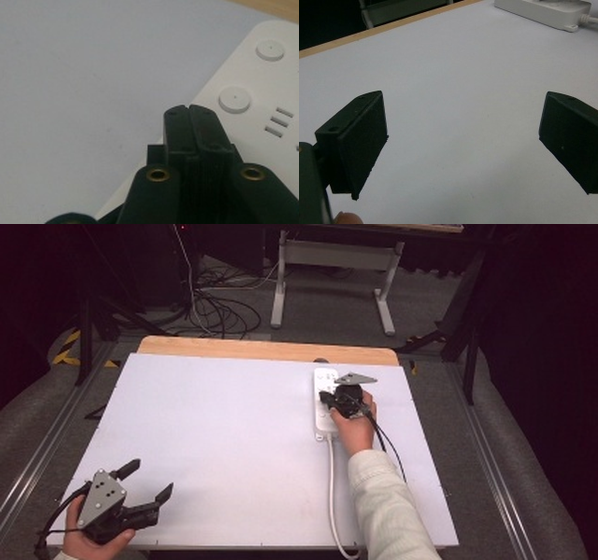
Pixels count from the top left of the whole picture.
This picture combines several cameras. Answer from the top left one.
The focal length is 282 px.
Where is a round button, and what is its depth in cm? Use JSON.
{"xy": [235, 99], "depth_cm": 13.2}
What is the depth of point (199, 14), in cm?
22.9
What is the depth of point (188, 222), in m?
0.077
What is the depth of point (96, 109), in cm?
17.5
